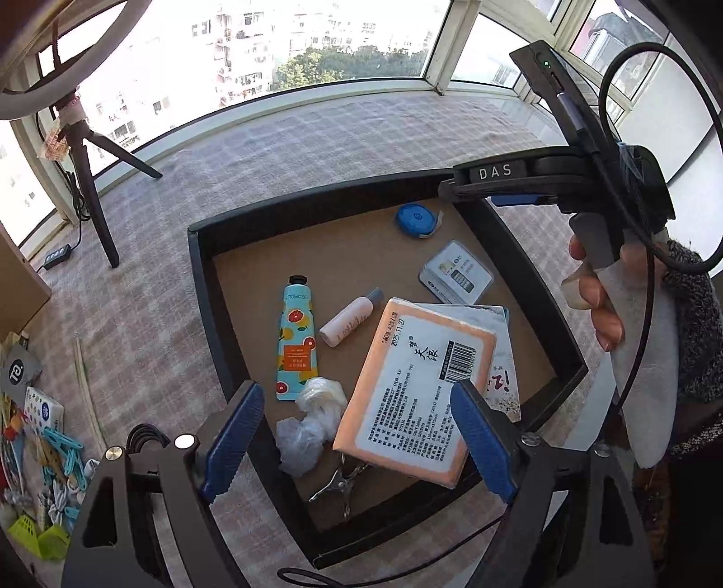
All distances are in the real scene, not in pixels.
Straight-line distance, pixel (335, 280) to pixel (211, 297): 4.9 inches.
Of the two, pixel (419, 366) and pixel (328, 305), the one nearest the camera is pixel (419, 366).
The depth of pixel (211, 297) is 8.5 inches.
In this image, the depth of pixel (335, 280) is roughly 11.2 inches.
